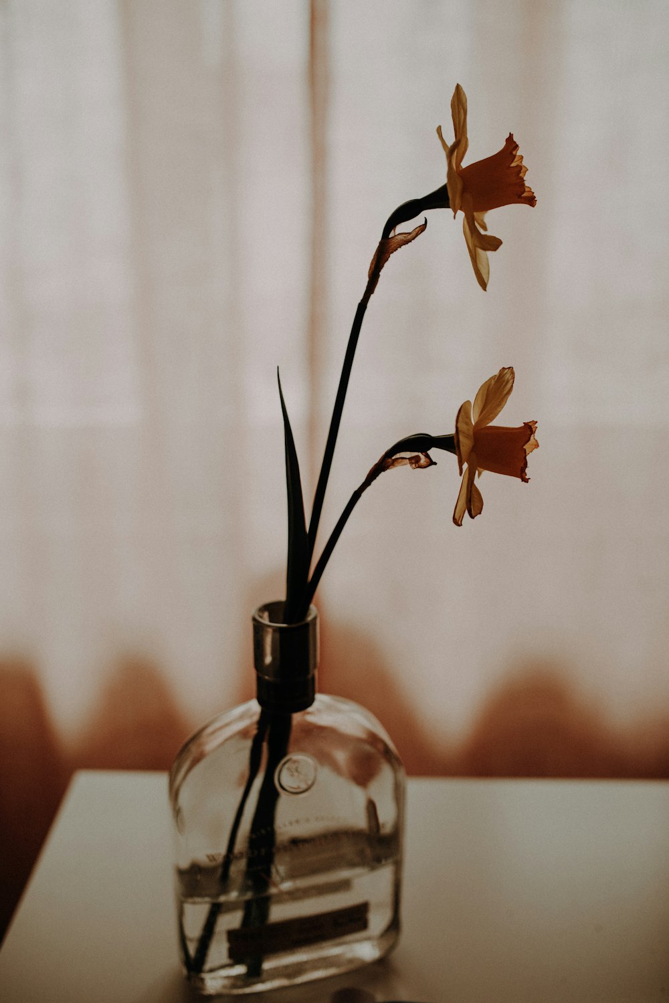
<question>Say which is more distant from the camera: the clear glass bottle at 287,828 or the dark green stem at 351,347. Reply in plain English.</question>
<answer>In terms of distance to the camera, between the clear glass bottle at 287,828 and the dark green stem at 351,347 the larger belongs to the clear glass bottle.</answer>
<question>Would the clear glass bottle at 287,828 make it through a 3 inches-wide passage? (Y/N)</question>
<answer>N</answer>
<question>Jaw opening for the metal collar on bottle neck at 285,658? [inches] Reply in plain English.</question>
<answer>The real width of the metal collar on bottle neck at 285,658 is roughly 1.3 inches.</answer>
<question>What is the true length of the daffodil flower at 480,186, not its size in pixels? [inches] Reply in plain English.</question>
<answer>The longest side of the daffodil flower at 480,186 is approximately 3.7 inches.</answer>
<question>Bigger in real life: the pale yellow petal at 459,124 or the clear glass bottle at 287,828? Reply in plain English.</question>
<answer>Between the pale yellow petal at 459,124 and the clear glass bottle at 287,828, the physically larger object is the clear glass bottle.</answer>
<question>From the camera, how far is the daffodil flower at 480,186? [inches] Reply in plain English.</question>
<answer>In camera coordinates, the daffodil flower at 480,186 has a depth of 19.3 inches.</answer>
